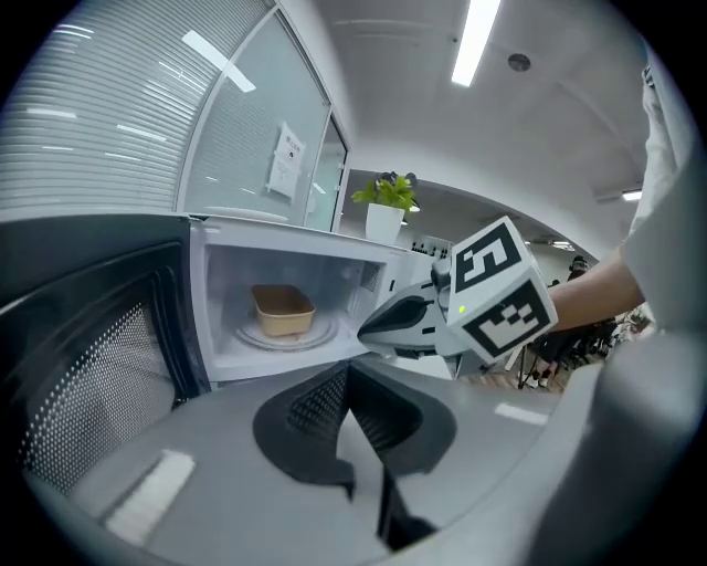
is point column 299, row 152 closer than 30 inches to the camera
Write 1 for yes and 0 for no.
0
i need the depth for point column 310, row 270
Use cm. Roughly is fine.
Approx. 52 centimetres.
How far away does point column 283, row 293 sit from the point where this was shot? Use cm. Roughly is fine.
Approx. 41 centimetres.
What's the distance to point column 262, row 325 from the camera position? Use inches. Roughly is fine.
Approx. 11 inches.
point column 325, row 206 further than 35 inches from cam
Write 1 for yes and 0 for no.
1
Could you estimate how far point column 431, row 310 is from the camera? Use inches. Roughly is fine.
Approx. 6 inches.
